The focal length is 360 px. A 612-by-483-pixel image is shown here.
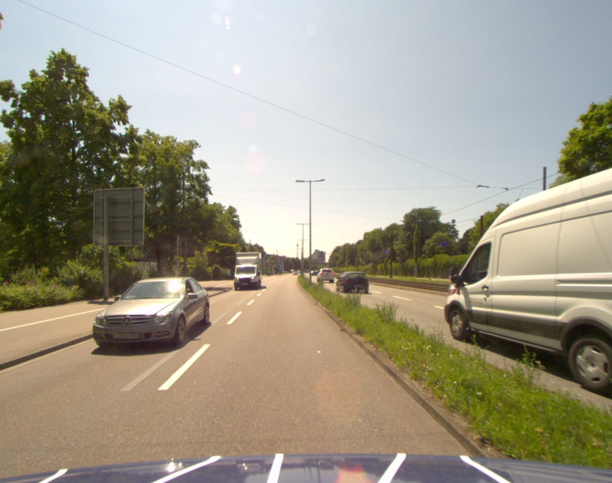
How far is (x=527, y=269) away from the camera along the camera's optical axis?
18.6 feet

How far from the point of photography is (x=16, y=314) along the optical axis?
11.9 metres

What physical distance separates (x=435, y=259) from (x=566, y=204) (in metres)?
55.2

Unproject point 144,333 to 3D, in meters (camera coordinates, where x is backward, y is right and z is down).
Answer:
(-6.69, -3.18, 1.80)

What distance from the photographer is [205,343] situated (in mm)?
8078

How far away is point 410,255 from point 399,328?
6962 centimetres

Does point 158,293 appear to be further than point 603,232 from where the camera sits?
Yes

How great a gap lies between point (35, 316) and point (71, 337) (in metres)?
5.03

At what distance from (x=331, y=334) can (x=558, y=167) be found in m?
28.8

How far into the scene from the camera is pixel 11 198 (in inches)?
908

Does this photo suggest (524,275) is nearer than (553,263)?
No

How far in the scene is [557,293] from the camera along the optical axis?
4958mm

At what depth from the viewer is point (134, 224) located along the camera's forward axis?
58.8ft

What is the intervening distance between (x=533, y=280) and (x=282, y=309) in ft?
31.3

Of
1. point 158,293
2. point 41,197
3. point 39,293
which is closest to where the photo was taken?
point 158,293

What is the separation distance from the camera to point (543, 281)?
17.4ft

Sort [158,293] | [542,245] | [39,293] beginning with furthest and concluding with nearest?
1. [39,293]
2. [158,293]
3. [542,245]

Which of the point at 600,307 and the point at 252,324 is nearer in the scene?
the point at 600,307

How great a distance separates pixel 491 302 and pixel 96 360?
7.44 meters

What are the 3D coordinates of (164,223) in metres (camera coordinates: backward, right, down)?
(-31.82, -12.89, -1.52)

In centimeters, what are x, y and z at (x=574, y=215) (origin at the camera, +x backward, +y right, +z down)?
(-491, 337, -30)

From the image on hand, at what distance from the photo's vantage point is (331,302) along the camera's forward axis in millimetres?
13142

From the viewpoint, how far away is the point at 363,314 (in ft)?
33.1
